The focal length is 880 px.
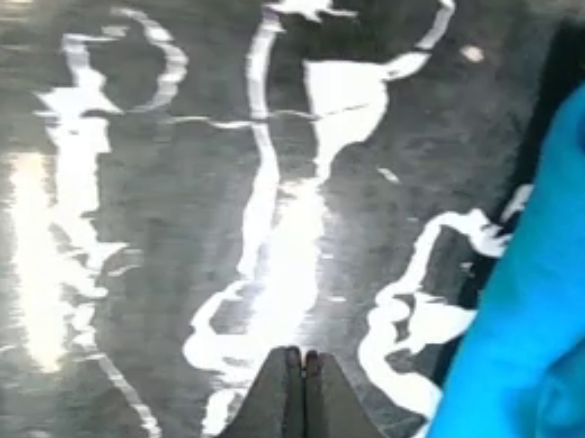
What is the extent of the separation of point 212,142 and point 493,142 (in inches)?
1.99

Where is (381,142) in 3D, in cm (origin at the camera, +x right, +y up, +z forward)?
(1.6, 1.4, 15.9)

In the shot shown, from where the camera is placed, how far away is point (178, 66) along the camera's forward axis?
151 millimetres

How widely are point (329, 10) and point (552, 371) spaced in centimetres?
8.3

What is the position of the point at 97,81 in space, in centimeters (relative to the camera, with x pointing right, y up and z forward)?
(-3.4, 2.4, 15.4)

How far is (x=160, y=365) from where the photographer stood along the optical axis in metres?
0.21

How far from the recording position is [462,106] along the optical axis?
15.2 cm

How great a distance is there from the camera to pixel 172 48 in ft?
0.49

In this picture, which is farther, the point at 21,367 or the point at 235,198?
the point at 21,367

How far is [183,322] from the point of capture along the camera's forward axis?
0.20m

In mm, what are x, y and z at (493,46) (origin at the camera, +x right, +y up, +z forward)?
(33, 28, 143)

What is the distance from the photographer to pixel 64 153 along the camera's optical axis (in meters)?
0.17

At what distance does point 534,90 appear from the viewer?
148 mm

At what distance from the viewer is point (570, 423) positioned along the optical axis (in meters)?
0.17

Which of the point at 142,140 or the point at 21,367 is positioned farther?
the point at 21,367

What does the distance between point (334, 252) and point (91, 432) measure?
0.316ft

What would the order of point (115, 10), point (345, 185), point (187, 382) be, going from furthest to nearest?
point (187, 382) → point (345, 185) → point (115, 10)

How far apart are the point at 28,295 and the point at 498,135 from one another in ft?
0.35

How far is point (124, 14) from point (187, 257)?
5.7cm

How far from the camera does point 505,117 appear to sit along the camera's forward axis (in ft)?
0.50

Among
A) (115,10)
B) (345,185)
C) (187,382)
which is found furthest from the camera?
(187,382)
